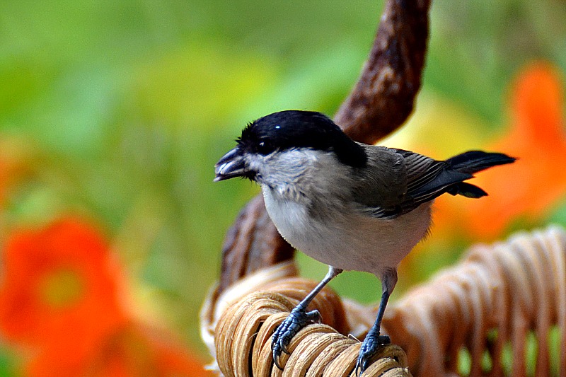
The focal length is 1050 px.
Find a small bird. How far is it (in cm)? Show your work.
Pixel: (346, 201)
Edges: (221, 159), (426, 231)
Span in pixels = √((426 - 221)² + (231 - 159)²) = 217 px
True span ≈ 7.8 cm
Depth = focal length · true span / span in pixels = 1050 · 7.8 / 217 = 37.7 cm
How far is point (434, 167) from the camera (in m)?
0.421
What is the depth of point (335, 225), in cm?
36.7
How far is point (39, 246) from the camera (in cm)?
53.0
